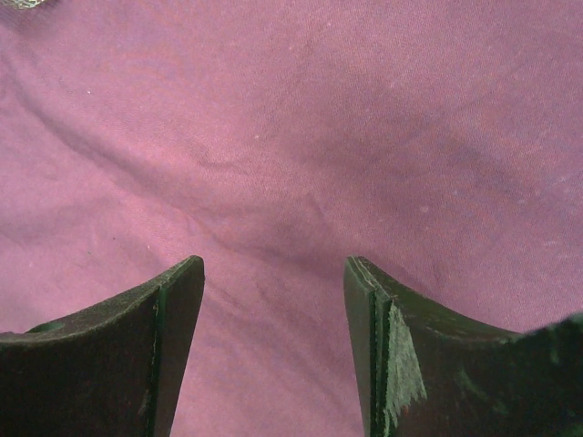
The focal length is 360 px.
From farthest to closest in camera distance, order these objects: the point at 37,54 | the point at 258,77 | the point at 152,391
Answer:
the point at 37,54
the point at 258,77
the point at 152,391

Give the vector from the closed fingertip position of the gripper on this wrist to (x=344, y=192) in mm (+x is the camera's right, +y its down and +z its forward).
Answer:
(36, -32, 40)

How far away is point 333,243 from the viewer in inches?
7.70

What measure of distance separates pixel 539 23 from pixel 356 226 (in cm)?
12.0

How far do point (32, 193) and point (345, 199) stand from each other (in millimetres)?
227

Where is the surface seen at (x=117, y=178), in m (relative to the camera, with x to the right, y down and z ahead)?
(-0.113, -0.028, 0.232)

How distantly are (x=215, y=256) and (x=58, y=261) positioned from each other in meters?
0.131

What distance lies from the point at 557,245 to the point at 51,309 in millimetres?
327

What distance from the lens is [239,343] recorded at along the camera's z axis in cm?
22.4

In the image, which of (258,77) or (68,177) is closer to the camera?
(258,77)

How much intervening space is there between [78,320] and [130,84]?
0.183m

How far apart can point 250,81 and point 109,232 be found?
0.139 meters

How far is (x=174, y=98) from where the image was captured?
21.1 cm

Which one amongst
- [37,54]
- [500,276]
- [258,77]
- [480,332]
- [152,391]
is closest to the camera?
[480,332]

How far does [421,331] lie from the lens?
68 millimetres

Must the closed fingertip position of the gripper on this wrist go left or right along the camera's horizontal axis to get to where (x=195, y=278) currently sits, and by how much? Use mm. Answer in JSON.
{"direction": "left", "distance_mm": 29}

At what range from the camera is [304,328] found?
20.9 centimetres

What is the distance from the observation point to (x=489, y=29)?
0.159 m

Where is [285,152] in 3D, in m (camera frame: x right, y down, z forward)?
(-0.004, -0.038, 0.196)

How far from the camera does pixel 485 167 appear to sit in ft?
0.552

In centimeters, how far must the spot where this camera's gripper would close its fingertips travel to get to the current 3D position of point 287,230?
5.4

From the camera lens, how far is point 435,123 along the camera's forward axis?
17.2 cm

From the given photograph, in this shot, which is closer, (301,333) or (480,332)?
(480,332)

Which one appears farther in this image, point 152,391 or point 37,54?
point 37,54

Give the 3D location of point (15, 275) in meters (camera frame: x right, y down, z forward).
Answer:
(-0.215, 0.042, 0.275)

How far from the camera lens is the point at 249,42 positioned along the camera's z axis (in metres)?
0.193

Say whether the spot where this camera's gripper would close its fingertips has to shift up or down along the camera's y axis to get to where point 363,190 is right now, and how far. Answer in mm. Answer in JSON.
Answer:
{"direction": "up", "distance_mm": 33}
